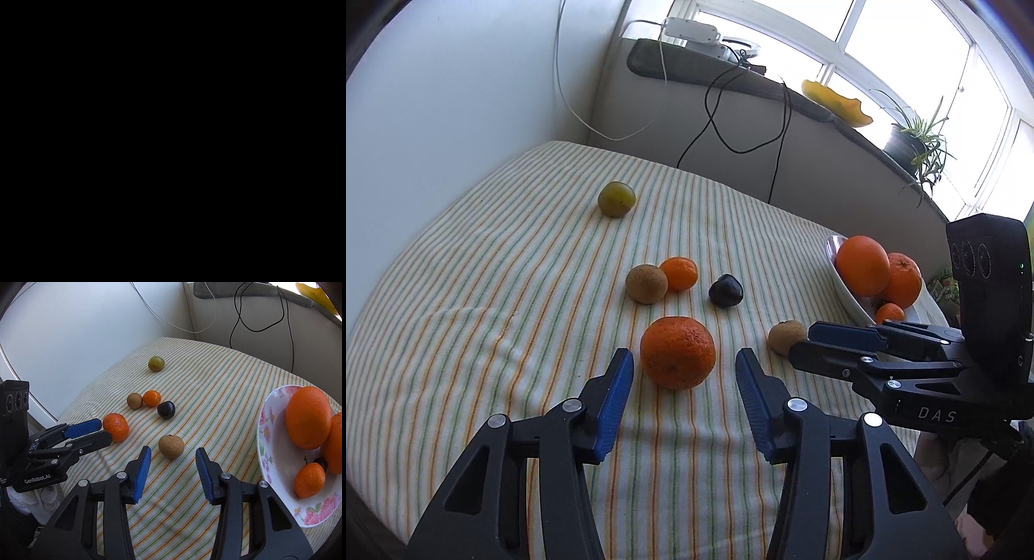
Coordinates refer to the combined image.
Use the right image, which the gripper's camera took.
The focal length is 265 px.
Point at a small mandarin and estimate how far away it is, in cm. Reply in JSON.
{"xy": [679, 273], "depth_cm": 18.2}
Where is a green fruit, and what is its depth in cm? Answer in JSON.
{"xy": [616, 199], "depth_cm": 21.4}
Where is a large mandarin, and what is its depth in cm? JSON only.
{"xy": [677, 358], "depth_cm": 11.8}
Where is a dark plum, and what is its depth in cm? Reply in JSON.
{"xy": [726, 291], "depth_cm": 18.4}
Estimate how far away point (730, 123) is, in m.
0.442
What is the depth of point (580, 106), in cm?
36.8
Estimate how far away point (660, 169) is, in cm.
32.7
